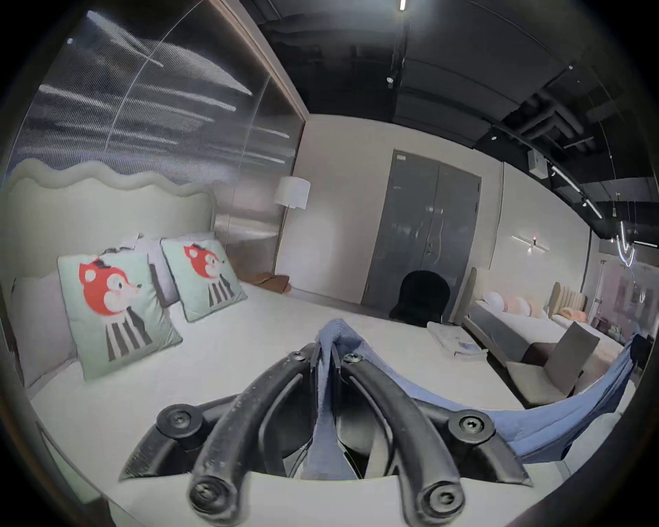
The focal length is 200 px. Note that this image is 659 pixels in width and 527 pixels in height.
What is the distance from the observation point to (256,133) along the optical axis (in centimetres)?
160.9

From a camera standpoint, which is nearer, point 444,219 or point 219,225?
point 219,225

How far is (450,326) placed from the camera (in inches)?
43.56

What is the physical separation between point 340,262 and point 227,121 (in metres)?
2.209

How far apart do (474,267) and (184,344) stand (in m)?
3.217

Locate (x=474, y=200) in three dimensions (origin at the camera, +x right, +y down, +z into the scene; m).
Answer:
(2.172, -0.949, 2.308)

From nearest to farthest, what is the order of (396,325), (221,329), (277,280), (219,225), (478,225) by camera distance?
(221,329) < (396,325) < (219,225) < (277,280) < (478,225)

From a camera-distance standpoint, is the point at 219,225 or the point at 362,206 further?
the point at 362,206

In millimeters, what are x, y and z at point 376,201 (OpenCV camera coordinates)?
(644, -856, 2568)

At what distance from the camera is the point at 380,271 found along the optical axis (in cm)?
272.0

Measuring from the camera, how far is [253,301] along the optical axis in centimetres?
106.2

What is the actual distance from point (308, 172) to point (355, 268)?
157.0 centimetres

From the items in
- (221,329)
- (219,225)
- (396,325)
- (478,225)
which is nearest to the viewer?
(221,329)

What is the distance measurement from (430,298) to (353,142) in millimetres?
2337

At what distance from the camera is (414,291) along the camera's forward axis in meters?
1.775

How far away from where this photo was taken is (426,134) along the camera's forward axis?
2284mm

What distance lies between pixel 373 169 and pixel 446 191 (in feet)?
3.636

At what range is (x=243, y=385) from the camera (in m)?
0.476

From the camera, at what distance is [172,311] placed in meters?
0.699

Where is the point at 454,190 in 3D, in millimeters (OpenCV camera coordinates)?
(1814, -1059, 2355)

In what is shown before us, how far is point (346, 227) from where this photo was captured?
268.3cm

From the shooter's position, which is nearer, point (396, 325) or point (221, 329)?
point (221, 329)

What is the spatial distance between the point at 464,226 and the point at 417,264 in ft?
3.084
